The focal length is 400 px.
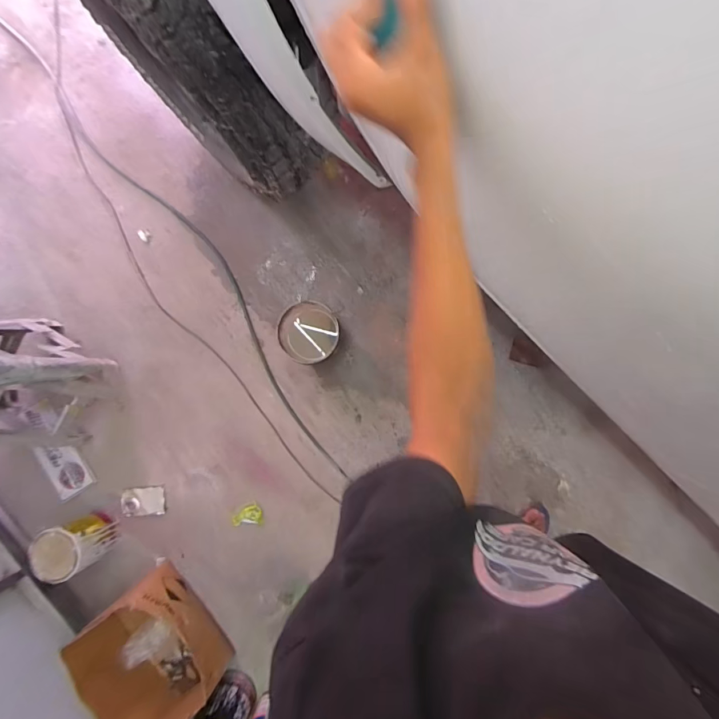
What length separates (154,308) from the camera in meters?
1.551

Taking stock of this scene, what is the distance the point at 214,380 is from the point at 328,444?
0.499 meters

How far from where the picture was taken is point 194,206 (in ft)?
5.151

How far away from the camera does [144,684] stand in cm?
141.4

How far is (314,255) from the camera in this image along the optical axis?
1.532 meters

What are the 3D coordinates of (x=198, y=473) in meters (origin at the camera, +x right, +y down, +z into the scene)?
(-0.614, 0.434, 1.530)

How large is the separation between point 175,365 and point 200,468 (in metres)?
0.404

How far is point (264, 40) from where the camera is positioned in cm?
59.3

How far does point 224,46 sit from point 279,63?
27.9 centimetres

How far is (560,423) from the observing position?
1449 mm

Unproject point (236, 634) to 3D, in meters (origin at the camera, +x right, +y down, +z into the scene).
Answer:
(-0.477, 1.070, 1.563)

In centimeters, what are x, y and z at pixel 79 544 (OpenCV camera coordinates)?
(-91.4, 60.6, 131.4)

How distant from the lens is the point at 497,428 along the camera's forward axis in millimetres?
1440

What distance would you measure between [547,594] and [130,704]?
1.766 metres

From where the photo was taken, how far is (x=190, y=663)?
58.97 inches

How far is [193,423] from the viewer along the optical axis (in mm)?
1507

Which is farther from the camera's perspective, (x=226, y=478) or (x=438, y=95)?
(x=226, y=478)

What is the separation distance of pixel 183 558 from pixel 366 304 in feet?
3.916

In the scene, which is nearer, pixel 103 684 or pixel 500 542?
pixel 500 542

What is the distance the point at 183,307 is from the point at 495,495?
1355mm
